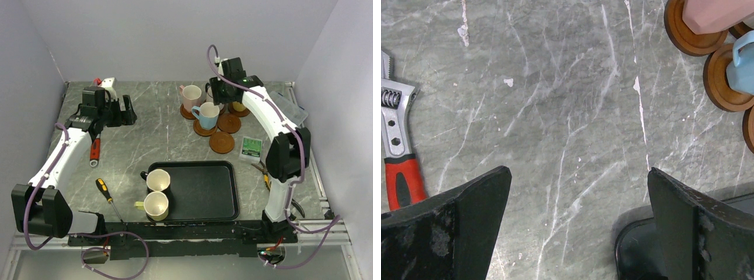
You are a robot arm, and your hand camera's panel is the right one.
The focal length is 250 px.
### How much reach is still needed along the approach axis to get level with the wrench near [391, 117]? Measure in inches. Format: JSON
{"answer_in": 4.5}

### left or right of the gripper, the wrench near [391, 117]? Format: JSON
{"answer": "left"}

